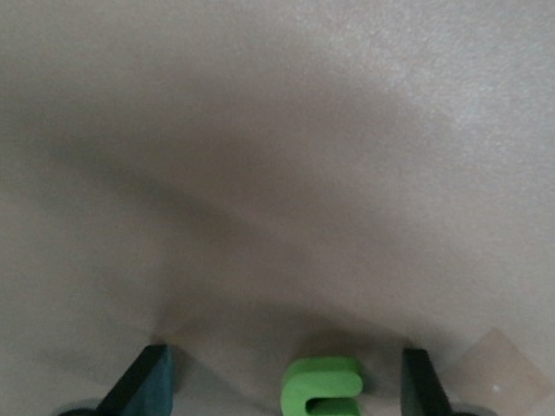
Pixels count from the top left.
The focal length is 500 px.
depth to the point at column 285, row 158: 0.14 meters
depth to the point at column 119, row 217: 0.15 meters
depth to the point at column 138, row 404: 0.13 meters
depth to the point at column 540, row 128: 0.13 meters
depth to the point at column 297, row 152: 0.14 meters
